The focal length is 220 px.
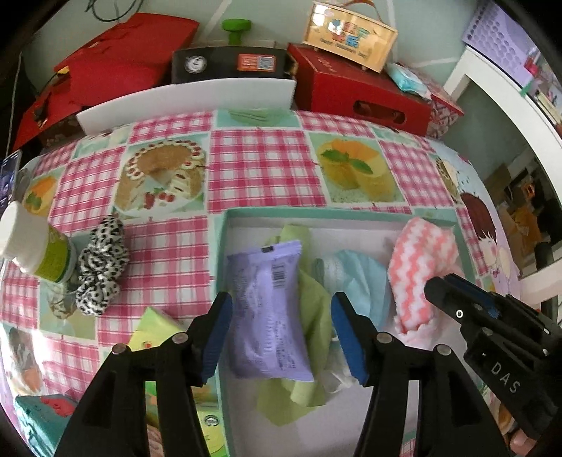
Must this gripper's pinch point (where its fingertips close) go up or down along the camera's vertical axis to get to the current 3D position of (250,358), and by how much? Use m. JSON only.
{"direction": "down", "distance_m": 0.048}

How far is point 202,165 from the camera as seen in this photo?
22.0 centimetres

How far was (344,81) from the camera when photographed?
31.0cm

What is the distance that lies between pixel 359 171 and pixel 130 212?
27.3 centimetres

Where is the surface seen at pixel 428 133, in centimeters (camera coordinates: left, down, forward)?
(-46.1, -33.8, 49.0)

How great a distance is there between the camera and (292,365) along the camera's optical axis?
13.0cm

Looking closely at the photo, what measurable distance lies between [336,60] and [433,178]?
33.6 cm

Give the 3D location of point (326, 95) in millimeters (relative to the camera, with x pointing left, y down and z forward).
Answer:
(-86, -272, 327)

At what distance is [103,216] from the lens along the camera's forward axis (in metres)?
0.179

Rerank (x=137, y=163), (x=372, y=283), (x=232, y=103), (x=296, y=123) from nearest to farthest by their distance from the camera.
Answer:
(x=372, y=283) < (x=137, y=163) < (x=296, y=123) < (x=232, y=103)

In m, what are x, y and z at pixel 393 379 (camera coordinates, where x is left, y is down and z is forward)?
(-0.036, 0.044, 0.052)

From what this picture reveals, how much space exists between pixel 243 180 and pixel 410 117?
0.441 metres

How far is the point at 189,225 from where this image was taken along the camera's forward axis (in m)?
0.192

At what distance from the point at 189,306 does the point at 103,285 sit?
0.079 m

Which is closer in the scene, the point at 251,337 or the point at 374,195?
the point at 251,337

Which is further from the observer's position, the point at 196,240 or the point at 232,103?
the point at 232,103

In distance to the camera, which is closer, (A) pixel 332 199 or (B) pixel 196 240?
(B) pixel 196 240

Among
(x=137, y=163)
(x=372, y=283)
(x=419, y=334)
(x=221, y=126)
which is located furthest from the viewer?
(x=221, y=126)

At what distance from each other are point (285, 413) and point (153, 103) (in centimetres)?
43.4

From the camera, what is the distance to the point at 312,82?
31.1 cm

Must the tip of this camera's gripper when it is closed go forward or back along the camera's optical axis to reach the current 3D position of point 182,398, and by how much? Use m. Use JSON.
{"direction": "back", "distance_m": 0.085}

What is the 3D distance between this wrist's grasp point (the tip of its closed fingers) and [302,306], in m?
0.028

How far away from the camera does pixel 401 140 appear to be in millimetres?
306

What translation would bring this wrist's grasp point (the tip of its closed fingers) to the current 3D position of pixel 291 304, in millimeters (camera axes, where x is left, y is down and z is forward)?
(-8, 7, 11)

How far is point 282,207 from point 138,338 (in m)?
0.158

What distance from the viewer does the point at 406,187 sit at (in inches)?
10.24

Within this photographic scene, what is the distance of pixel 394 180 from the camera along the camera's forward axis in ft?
0.855
